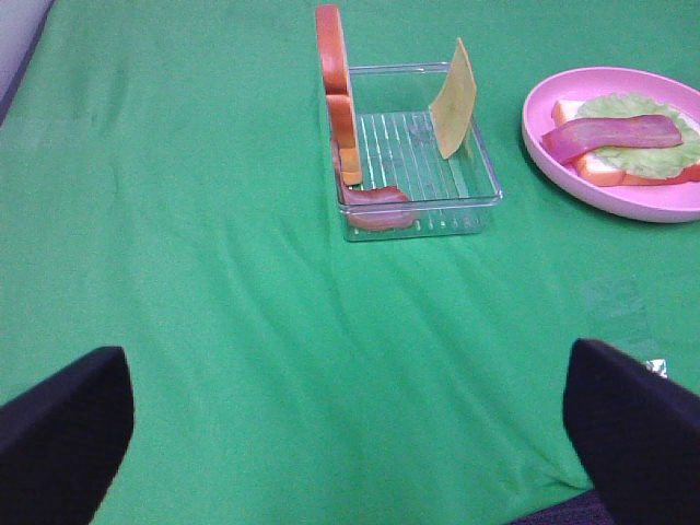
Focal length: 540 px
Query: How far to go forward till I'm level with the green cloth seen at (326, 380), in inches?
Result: Projected onto the approach axis, the distance from the fingertips to the green cloth seen at (326, 380) comes to 8.6 in.
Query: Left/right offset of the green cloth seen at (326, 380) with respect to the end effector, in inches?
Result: To be in line with the green cloth seen at (326, 380), the fingertips should slide 0.5 in left.
